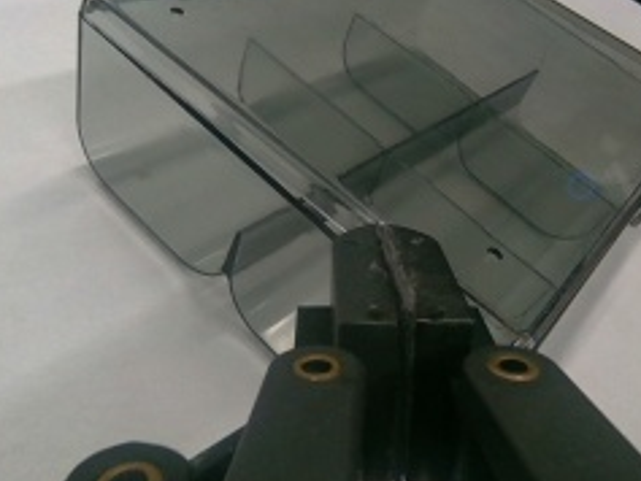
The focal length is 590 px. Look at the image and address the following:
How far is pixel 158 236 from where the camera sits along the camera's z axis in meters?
0.159

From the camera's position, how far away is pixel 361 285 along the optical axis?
8.6cm

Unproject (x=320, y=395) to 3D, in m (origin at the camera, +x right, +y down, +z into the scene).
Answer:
(0.000, 0.017, 0.064)

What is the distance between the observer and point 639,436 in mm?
169

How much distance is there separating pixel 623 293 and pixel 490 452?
17.7 centimetres

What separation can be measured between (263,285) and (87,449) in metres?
0.053

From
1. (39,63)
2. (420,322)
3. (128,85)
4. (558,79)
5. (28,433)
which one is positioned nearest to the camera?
(420,322)

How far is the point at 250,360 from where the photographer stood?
0.466 ft

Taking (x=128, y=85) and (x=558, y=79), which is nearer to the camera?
(x=128, y=85)

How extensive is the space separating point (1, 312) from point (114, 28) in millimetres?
68

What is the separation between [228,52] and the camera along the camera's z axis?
157 millimetres

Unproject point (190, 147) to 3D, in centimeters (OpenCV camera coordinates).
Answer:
(-3.0, -2.2, 13.8)

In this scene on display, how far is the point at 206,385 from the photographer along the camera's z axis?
0.134 m

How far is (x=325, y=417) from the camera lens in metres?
0.060

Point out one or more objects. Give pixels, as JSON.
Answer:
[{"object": "box", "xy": [396, 93]}]

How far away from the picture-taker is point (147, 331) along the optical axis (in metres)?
0.138

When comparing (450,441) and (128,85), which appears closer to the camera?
(450,441)

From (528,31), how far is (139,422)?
209 mm
